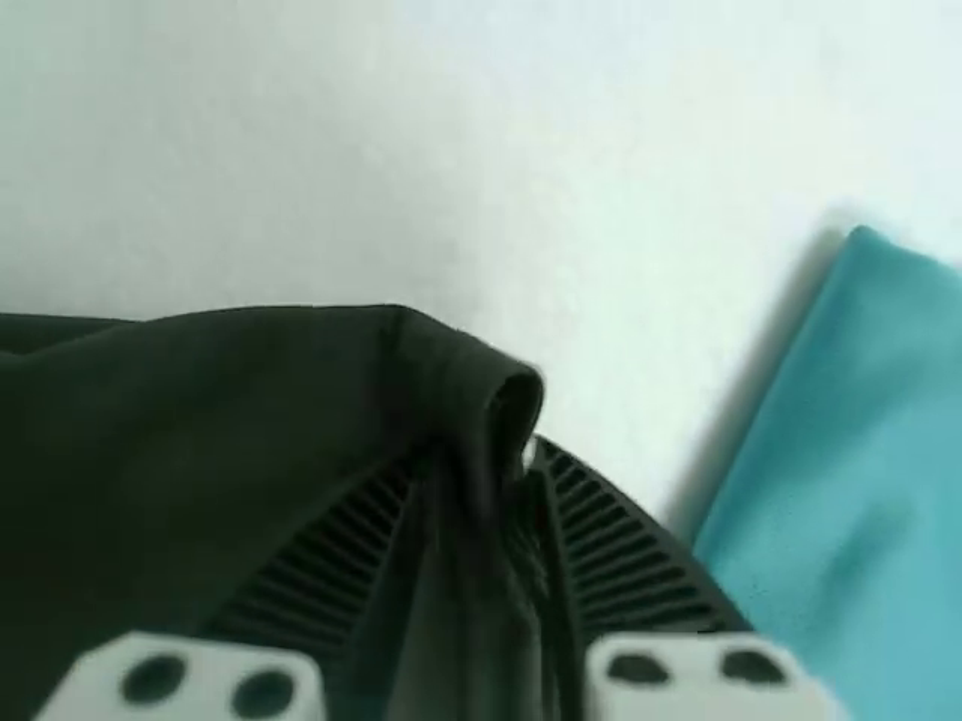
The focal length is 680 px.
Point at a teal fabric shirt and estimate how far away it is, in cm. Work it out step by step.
Position in the image: (830, 536)
Edge pixels: (828, 275), (828, 684)
Span in the image = 684 - 275 = 409 px
True span ≈ 8.7 cm
Distance from the camera = focal length * true span / span in the image = 680 * 8.7 / 409 = 14.5 cm
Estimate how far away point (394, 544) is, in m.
0.101
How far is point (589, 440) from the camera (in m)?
0.158
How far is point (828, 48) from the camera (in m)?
0.140
